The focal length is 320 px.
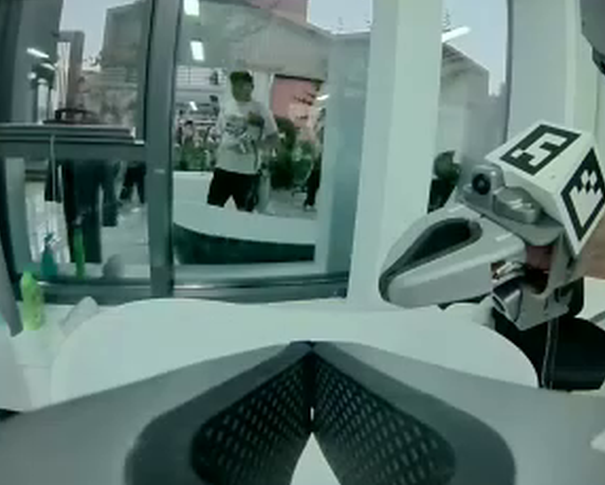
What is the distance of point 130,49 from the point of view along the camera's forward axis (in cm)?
93.6

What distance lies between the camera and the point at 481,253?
0.20 meters

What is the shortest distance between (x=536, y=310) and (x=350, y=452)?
0.23 meters

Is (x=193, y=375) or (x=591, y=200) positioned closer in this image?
(x=193, y=375)

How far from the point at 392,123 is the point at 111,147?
98.4 cm

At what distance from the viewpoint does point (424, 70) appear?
0.98 meters

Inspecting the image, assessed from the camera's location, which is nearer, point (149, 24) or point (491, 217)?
point (491, 217)

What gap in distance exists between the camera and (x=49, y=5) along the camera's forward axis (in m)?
0.81

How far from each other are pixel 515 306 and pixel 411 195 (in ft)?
3.09

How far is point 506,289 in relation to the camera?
0.23 meters

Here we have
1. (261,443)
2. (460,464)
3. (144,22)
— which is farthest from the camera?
(144,22)

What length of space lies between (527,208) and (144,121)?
1.14 m

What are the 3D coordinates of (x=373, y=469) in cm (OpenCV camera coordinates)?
(1.9, 6.4, 8.1)

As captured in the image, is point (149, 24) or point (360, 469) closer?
point (360, 469)

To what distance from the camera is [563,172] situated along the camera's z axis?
0.574 feet

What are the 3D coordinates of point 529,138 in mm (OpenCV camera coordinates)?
(181, -77, 211)

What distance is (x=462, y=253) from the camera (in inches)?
8.26

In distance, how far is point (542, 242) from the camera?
194 millimetres

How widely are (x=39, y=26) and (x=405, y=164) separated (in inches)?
57.83

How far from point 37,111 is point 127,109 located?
36.9 cm

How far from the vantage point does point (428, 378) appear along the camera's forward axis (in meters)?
0.09

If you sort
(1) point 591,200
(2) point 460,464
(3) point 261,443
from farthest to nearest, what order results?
(1) point 591,200 > (3) point 261,443 > (2) point 460,464

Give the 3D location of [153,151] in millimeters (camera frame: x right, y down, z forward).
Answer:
(-517, -302, 1015)
